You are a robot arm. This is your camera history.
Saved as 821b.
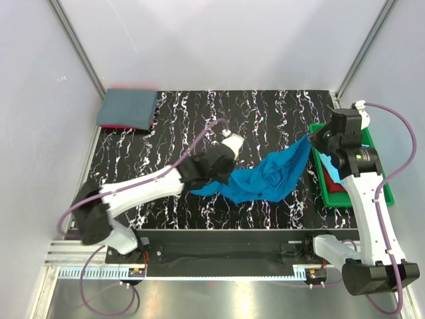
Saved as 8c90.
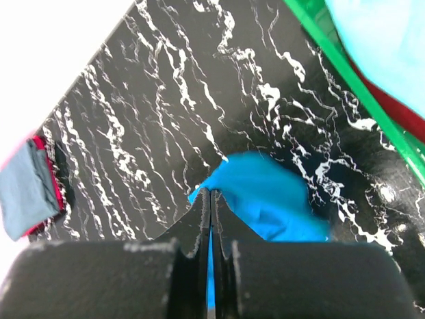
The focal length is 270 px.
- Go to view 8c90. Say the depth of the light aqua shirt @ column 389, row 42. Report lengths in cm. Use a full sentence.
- Judging by eye, the light aqua shirt @ column 389, row 42 is 28.5 cm from the camera.
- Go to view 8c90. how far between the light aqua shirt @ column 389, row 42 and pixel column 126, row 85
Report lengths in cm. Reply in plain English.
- Straight-line distance, the light aqua shirt @ column 389, row 42 to pixel column 126, row 85: 48.4 cm.
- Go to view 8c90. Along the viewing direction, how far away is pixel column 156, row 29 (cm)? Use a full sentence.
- The z-distance from the camera to pixel column 156, row 29 is 53.6 cm.
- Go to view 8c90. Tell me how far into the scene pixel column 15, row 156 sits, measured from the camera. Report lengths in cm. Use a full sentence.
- The distance from the camera to pixel column 15, row 156 comes out to 75.3 cm.
